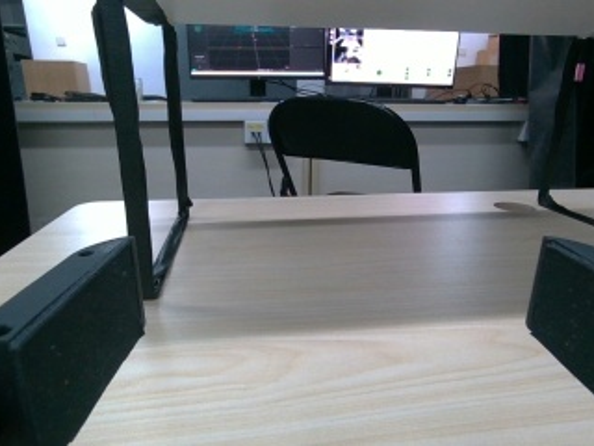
dist the surface at [201, 173] to the surface at [219, 233] = 1.1 meters
camera-to-surface at [476, 114] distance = 1.7 meters
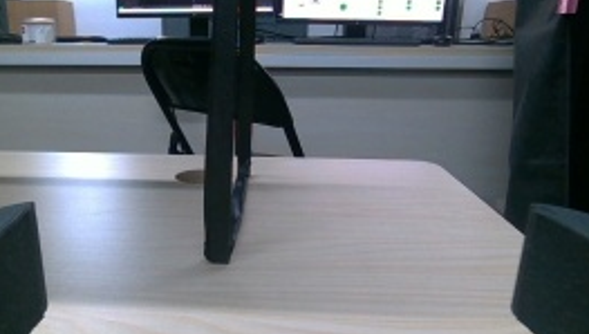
dist the surface at [417, 115] to the surface at [75, 1] = 3.5 meters
camera-to-surface at [520, 41] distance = 1.3 meters
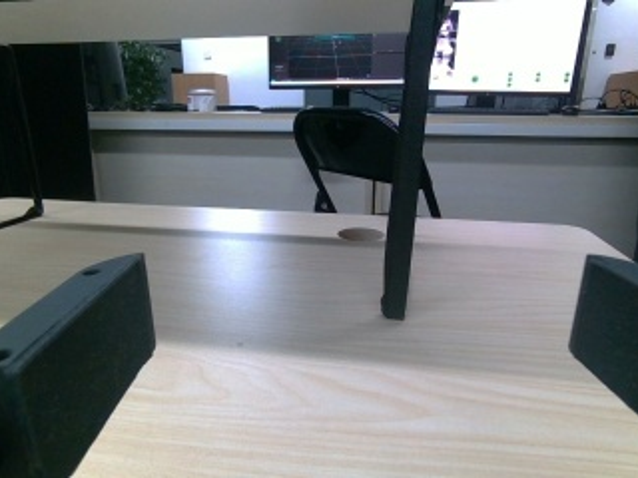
dist the surface at [154, 140] to the surface at [242, 56] = 2.8 meters
camera-to-surface at [154, 140] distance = 1.7 meters
